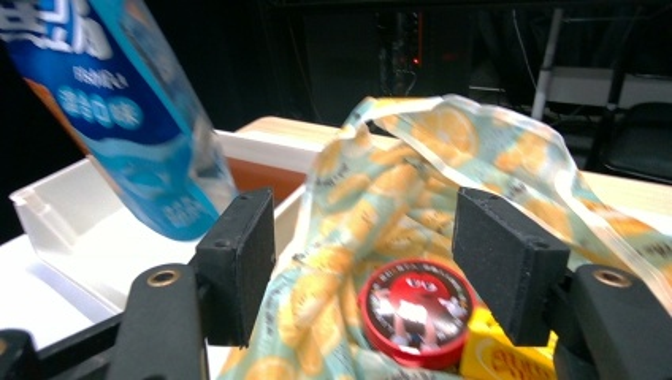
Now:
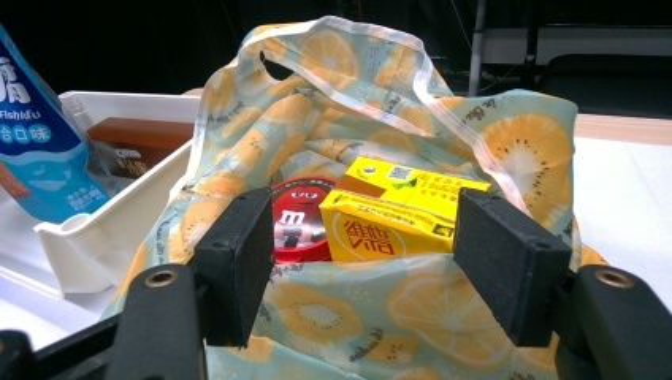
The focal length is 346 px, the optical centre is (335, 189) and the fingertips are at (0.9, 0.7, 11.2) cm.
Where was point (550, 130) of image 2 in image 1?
out of view
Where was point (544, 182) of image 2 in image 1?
out of view
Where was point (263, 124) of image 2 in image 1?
[373, 196]
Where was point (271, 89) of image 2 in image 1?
[377, 155]
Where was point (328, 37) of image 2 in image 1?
[448, 114]
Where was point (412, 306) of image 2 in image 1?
out of view
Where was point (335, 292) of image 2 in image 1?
out of view
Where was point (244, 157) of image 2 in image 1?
[355, 231]
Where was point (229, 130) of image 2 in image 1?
[335, 196]
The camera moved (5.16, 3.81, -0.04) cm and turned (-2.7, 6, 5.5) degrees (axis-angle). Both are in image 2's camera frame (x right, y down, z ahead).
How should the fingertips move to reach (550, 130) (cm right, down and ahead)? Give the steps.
Same point in image 1: out of view, so can't triangulate
Estimated depth: about 14.0 cm
Right of the camera = (x - centre x) * depth / focal length = (550 - 335) * 14.0 / 346 = 8.7 cm
Down from the camera = (y - centre y) * depth / focal length = (130 - 189) * 14.0 / 346 = -2.4 cm
Offset = (right, down, depth) - fingertips = (8.7, -2.4, 14.0) - (0.9, 0.7, 11.2) = (7.8, -3.1, 2.8) cm
Between the fingers? no
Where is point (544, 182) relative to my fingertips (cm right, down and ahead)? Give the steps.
Same point in image 1: out of view, so can't triangulate
Estimated depth: about 14.0 cm
Right of the camera = (x - centre x) * depth / focal length = (544 - 335) * 14.0 / 346 = 8.5 cm
Down from the camera = (y - centre y) * depth / focal length = (182 - 189) * 14.0 / 346 = -0.3 cm
Offset = (right, down, depth) - fingertips = (8.5, -0.3, 14.0) - (0.9, 0.7, 11.2) = (7.6, -1.0, 2.8) cm
Between the fingers? no
